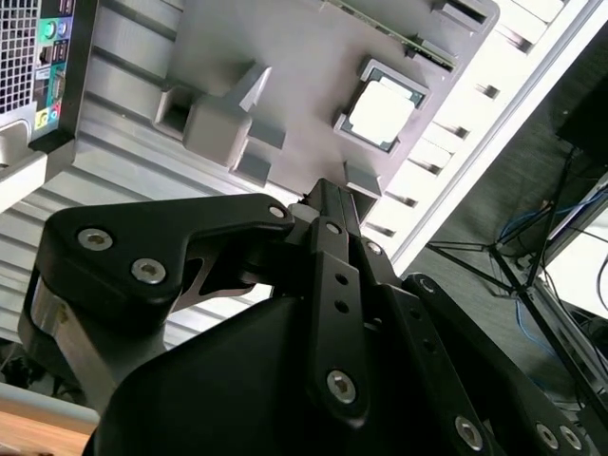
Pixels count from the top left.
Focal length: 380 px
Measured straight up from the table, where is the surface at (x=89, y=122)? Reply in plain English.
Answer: It's 0.000m up.
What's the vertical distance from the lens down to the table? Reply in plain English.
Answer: It's 0.327m up.
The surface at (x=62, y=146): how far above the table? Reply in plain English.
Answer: Its height is 0.036m.
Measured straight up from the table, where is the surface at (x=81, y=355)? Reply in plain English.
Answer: It's 0.283m up.
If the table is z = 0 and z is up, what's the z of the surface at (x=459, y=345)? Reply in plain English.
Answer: It's 0.257m up.
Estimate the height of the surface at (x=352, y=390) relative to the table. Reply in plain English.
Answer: Its height is 0.287m.
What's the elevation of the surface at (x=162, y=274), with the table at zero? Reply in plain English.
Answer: Its height is 0.272m.
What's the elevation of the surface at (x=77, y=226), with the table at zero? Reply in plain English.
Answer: It's 0.267m up.
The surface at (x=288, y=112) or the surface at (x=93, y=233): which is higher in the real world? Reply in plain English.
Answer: It's the surface at (x=93, y=233).
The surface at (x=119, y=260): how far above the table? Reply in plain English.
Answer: It's 0.272m up.
